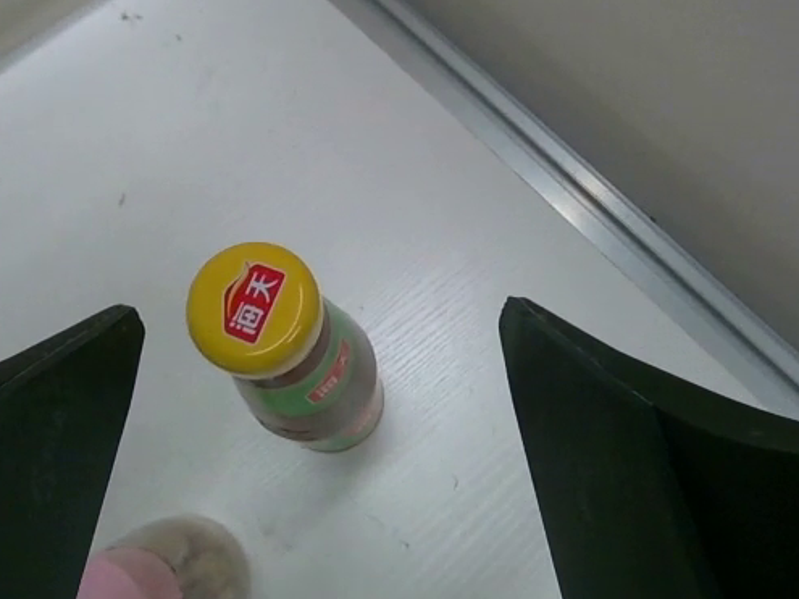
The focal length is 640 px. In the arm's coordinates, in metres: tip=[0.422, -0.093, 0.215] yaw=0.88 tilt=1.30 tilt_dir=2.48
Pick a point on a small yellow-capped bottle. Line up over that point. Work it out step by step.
Small yellow-capped bottle: at (289, 352)
Going straight down, the gripper lands at: (328, 335)
Gap right in the image ~ -0.007 m
Gap up in the image ~ -0.007 m
Image right, in the arm's axes = (cos(yaw), sin(yaw)) = (cos(0.88), sin(0.88)) = (0.637, 0.771)
Image up, in the arm's axes = (-sin(yaw), cos(yaw)) = (-0.771, 0.637)
Move = gap right * image right + gap up * image up = -0.007 * (0.637, 0.771) + (-0.007) * (-0.771, 0.637) = (0.001, -0.010) m
Target = tip + move = (0.422, -0.093) + (0.001, -0.010) = (0.423, -0.103) m
Distance to move = sqrt(0.001**2 + (-0.010)**2) = 0.010 m
Lined up to begin with (within 0.02 m)? 0.010 < 0.02, so yes
